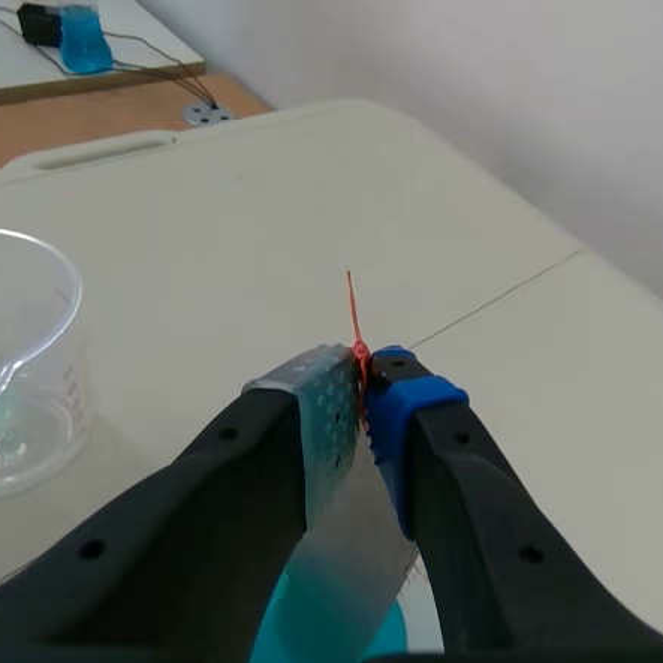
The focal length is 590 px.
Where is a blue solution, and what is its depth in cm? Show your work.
Pixel: (86, 53)
Edge pixels: (62, 41), (101, 35)
Span in pixels = √((101 − 62)² + (41 − 35)²) = 39 px
Physical span ≈ 5.6 cm
Depth = focal length × physical span ÷ span in pixels = 590 × 5.6 ÷ 39 = 84.7 cm
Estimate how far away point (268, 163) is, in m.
0.471
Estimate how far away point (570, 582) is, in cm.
6.2
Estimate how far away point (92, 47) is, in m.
0.851
